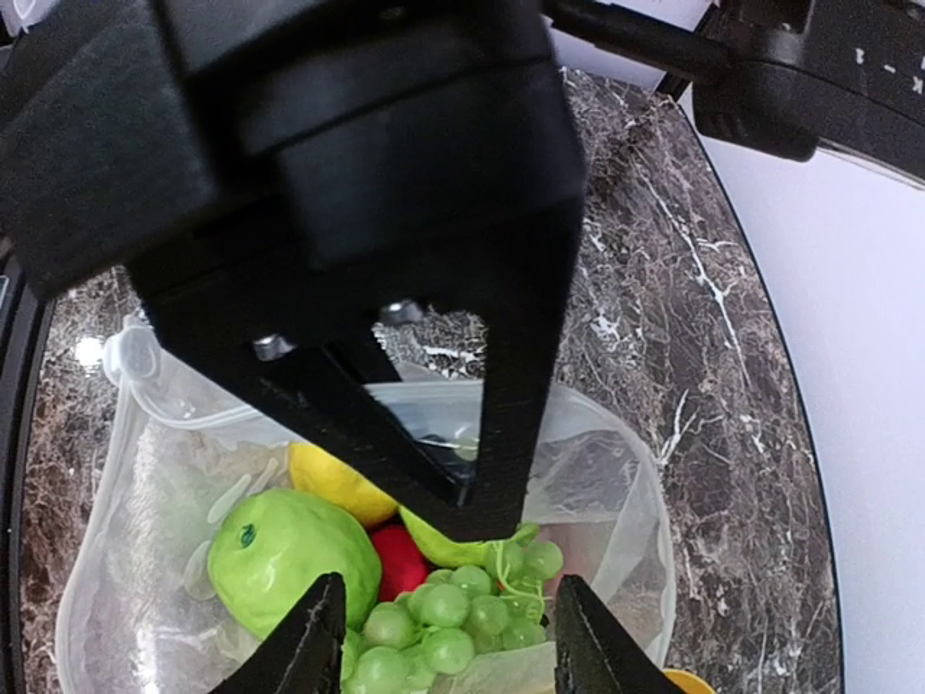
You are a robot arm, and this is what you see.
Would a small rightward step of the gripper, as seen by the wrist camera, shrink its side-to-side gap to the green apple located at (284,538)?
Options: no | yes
no
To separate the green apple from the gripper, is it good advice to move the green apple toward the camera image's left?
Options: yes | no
yes
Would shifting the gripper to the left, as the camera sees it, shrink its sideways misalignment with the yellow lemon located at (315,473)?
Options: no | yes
yes
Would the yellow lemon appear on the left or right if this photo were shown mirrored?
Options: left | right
right
